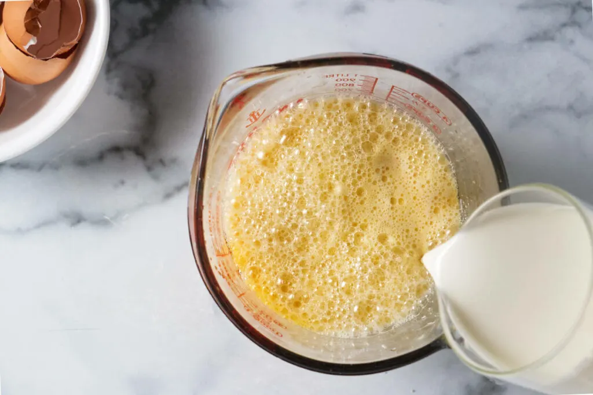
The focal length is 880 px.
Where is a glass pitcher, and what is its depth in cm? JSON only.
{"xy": [271, 100], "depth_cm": 44.4}
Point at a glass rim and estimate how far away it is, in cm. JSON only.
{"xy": [200, 204], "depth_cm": 41.5}
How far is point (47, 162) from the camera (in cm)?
48.3
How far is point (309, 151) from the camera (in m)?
0.442
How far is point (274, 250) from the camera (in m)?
0.444
